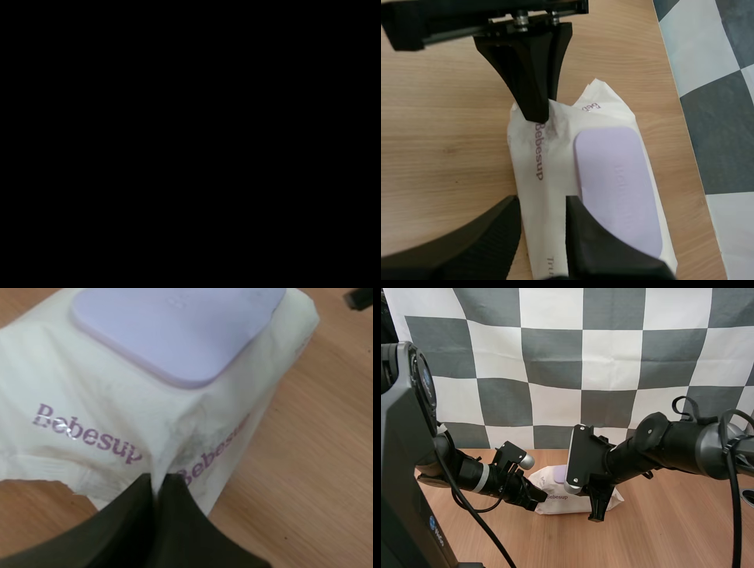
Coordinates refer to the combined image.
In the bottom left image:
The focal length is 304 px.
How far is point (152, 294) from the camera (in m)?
0.140
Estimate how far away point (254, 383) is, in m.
0.154
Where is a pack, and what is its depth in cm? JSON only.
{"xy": [96, 400], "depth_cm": 11.9}
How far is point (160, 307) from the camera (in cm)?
13.6
